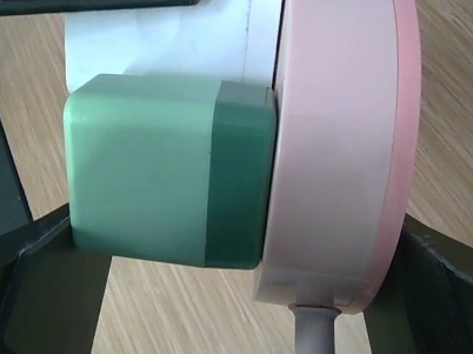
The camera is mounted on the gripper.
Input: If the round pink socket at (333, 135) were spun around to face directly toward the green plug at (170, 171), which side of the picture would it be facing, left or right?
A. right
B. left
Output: B
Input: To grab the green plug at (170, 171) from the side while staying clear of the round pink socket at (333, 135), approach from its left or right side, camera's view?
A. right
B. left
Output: B
